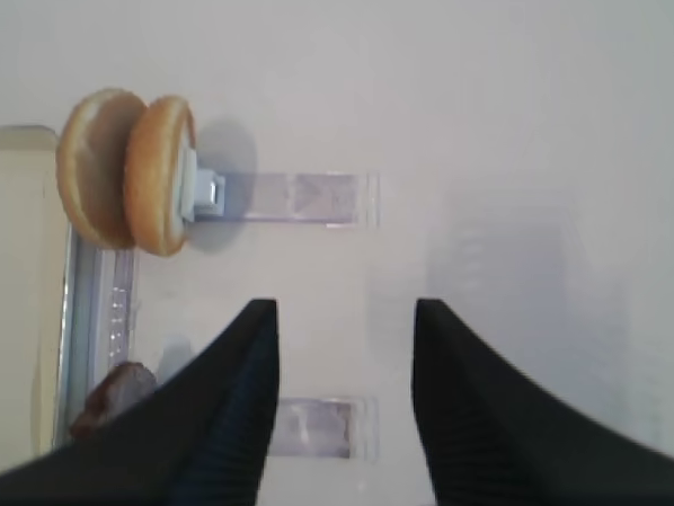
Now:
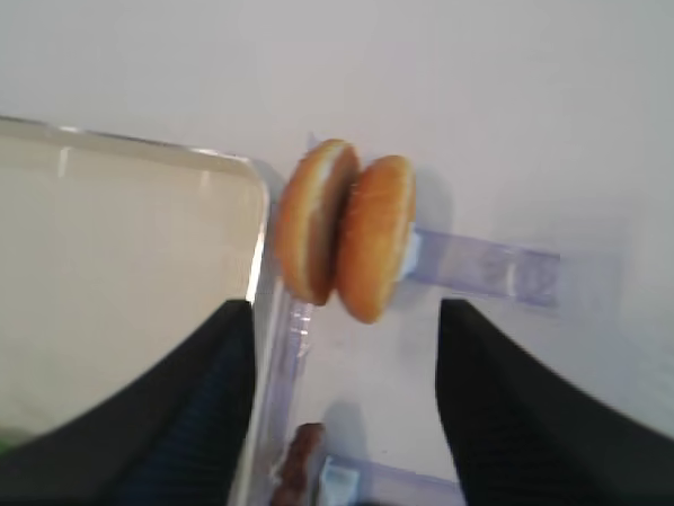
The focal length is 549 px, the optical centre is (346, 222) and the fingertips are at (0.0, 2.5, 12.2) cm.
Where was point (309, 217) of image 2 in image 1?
[76, 155]
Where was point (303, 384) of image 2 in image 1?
[136, 337]
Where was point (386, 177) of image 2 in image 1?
[154, 112]
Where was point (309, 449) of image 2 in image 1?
[114, 380]
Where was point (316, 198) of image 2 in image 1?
[81, 137]
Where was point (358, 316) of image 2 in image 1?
[149, 247]
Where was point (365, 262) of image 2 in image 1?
[137, 189]
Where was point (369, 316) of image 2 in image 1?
[155, 244]
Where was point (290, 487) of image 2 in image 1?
[90, 410]
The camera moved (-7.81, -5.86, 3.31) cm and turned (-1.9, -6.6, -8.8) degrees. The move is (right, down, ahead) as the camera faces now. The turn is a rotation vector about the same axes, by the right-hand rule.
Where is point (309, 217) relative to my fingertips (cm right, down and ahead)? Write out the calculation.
Same point in image 1: (76, 155)
Lens distortion: small
Corrected for the turn = (76, 155) rotated by (1.9, 6.6, 8.8) degrees = (163, 106)
Parallax in x = 163 − 309 = -146 px
Pixels from centre = 163 − 346 = -183 px
Depth = (focal length × move right − pixels from centre × move ahead) ÷ parallax = (549 × (-7.81) − (-183) × 3.31) ÷ (-146) = (-4287.69 − (-605.73)) ÷ (-146) = -3681.96 ÷ (-146) = 25.2 cm
Right of the camera = (x − centre x) × depth ÷ focal length = (309 − 346) × 25.2 ÷ 549 = -1.7 cm
Down from the camera = (y − centre y) × depth ÷ focal length = (217 − 222) × 25.2 ÷ 549 = -0.2 cm
Offset = (right, down, depth) − fingertips = (-1.7, -0.2, 25.2) − (0.0, 2.5, 12.2) = (-1.7, -2.7, 13.0) cm
Would the fingertips close on that exact spot? no
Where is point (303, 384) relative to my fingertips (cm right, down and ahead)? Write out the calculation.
Same point in image 1: (136, 337)
Lens distortion: small
Corrected for the turn = (136, 337) rotated by (1.9, 6.6, 8.8) degrees = (194, 287)
Parallax in x = 194 − 303 = -109 px
Pixels from centre = 194 − 346 = -152 px
Depth = (focal length × move right − pixels from centre × move ahead) ÷ parallax = (549 × (-7.81) − (-152) × 3.31) ÷ (-109) = (-4287.69 − (-503.12)) ÷ (-109) = -3784.57 ÷ (-109) = 34.7 cm
Right of the camera = (x − centre x) × depth ÷ focal length = (303 − 346) × 34.7 ÷ 549 = -2.7 cm
Down from the camera = (y − centre y) × depth ÷ focal length = (384 − 222) × 34.7 ÷ 549 = 10.2 cm
Offset = (right, down, depth) − fingertips = (-2.7, 10.2, 34.7) − (0.0, 2.5, 12.2) = (-2.7, 7.7, 22.5) cm
Would the fingertips close on that exact spot? no
